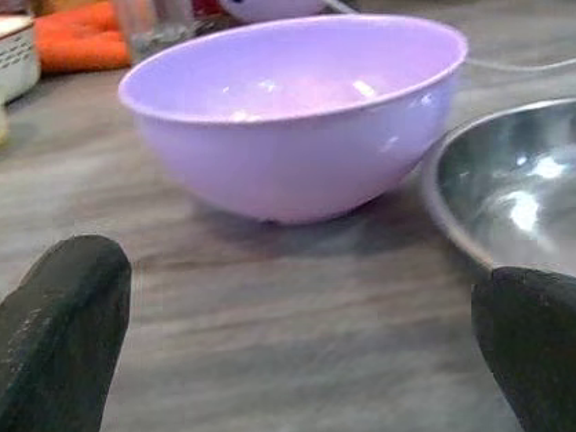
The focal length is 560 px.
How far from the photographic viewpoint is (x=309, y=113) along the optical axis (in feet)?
0.582

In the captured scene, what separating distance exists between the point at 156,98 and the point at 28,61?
0.275 m

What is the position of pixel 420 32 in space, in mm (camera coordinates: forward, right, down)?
(253, 59, -81)

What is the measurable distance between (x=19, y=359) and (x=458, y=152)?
0.191m

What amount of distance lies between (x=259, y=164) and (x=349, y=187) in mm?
35

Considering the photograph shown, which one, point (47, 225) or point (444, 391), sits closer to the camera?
point (444, 391)

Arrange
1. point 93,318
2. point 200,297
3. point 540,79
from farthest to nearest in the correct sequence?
point 540,79 > point 200,297 > point 93,318

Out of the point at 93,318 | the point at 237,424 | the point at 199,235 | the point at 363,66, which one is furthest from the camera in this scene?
the point at 363,66

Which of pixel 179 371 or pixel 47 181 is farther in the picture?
pixel 47 181

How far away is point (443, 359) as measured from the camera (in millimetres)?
167

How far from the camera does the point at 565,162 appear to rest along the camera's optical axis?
9.10 inches

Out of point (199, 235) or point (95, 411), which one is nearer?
point (95, 411)

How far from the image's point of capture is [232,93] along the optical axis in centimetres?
28.6

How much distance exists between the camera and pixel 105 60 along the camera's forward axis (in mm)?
507

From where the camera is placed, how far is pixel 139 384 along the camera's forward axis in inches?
6.78

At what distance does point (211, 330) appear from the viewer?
0.190 metres

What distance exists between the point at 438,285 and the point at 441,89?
2.69 inches

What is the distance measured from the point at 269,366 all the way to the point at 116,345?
0.086m

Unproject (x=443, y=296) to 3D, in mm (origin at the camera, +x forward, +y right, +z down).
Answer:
(191, 53, 27)

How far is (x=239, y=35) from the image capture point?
11.55 inches

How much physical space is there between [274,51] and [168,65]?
0.058 meters

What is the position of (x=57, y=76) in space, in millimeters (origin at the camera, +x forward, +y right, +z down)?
(515, -211, -127)

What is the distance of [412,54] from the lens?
0.836 ft
